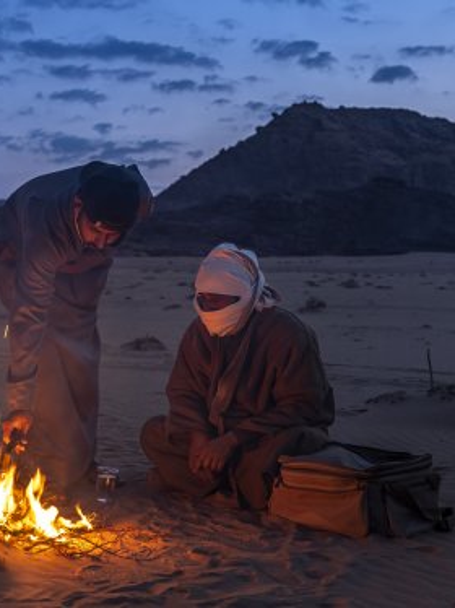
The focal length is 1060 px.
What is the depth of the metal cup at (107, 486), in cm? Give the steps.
Opposite edges: (107, 466), (106, 502)
Actual span ~ 21.3 cm
Span in pixels = sqrt((107 - 106)**2 + (502 - 466)**2) = 36 px
Depth = focal length * actual span / span in pixels = 1060 * 21.3 / 36 = 627.2 cm
